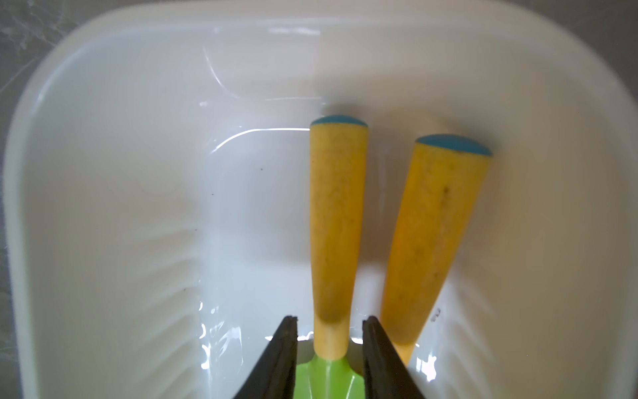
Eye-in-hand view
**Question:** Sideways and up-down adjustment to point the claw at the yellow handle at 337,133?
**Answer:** You'd go 5 millimetres to the right and 71 millimetres up.

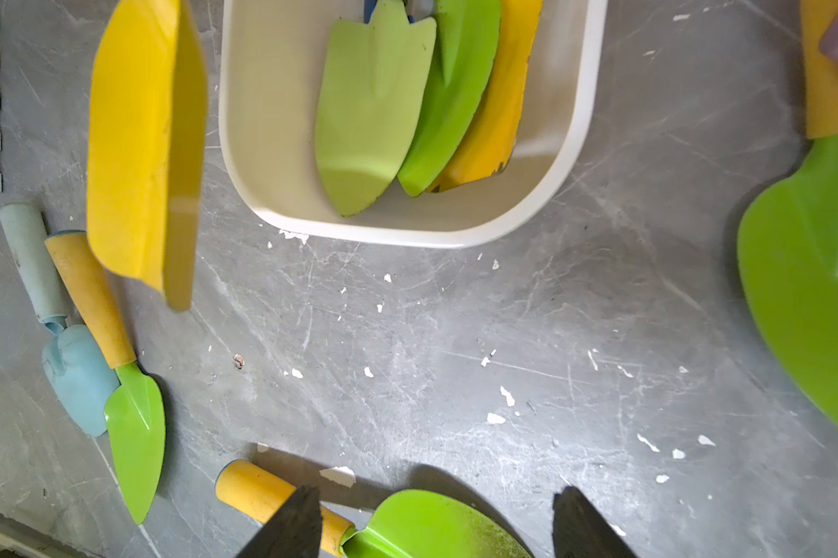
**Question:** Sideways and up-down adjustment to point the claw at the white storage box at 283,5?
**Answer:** You'd go 76 millimetres to the left and 129 millimetres up.

